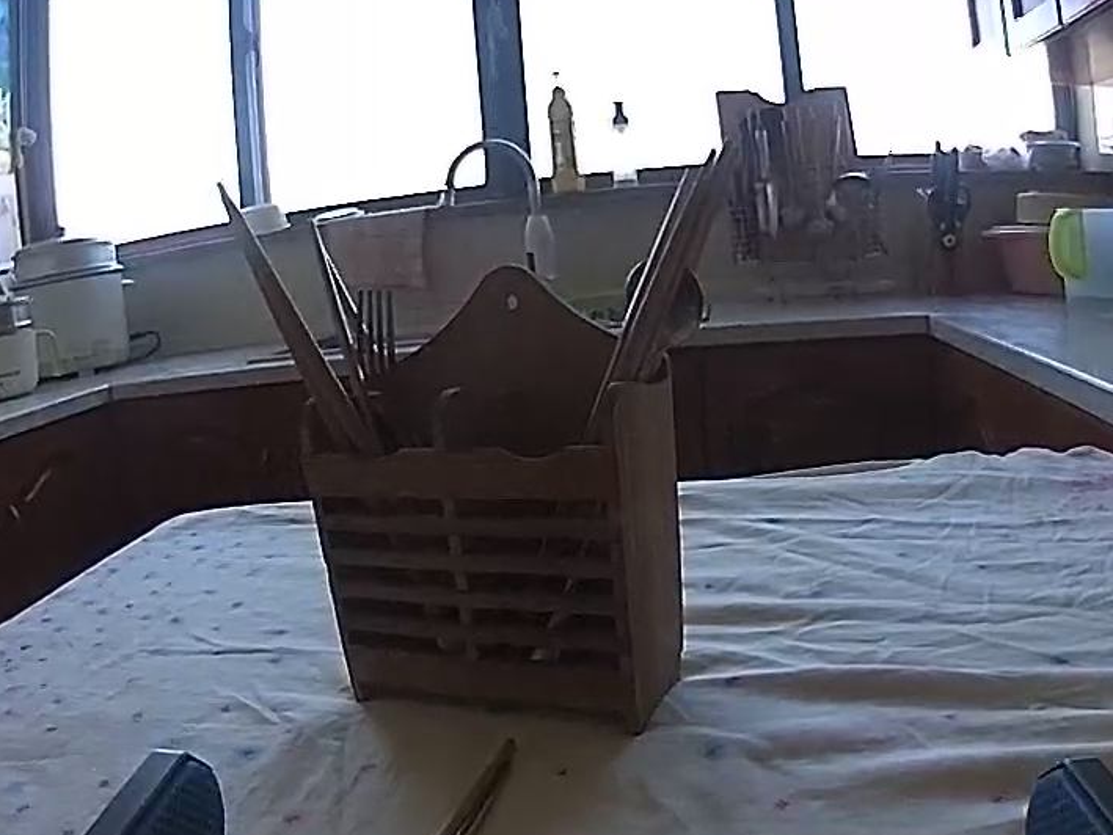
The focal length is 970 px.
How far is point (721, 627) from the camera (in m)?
0.480
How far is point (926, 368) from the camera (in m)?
1.448
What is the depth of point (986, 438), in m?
1.149
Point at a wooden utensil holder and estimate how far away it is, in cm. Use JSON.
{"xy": [481, 575], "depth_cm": 39.3}
